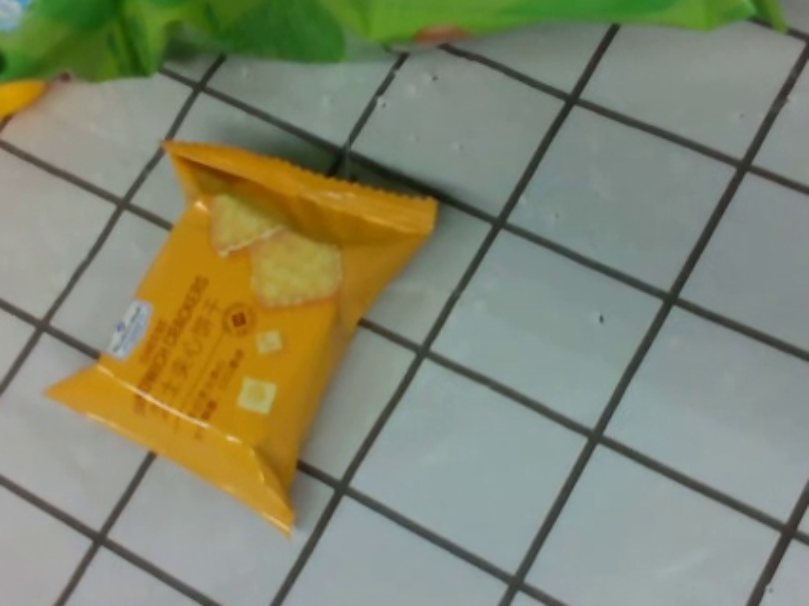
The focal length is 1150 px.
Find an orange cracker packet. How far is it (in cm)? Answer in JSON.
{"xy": [219, 361], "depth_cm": 26.2}
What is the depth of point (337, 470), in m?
0.28
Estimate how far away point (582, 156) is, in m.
0.29
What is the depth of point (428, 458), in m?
0.27
